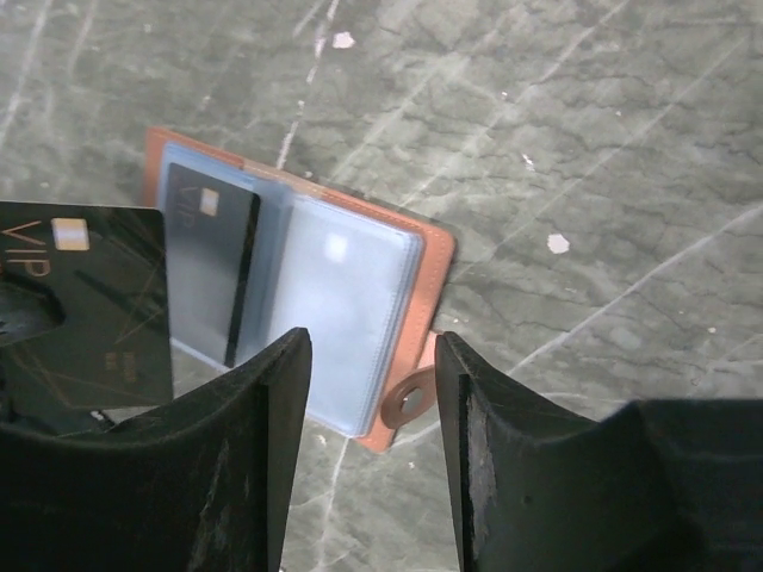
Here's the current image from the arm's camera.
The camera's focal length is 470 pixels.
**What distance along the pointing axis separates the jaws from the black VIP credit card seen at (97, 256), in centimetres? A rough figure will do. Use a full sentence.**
Counting only the direction the gripper points, the black VIP credit card seen at (97, 256) is ahead of the jaw tips by 2 centimetres.

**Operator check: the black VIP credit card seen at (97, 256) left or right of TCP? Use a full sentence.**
To center on the black VIP credit card seen at (97, 256), the arm must translate left.

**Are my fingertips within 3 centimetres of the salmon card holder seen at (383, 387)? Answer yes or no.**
no

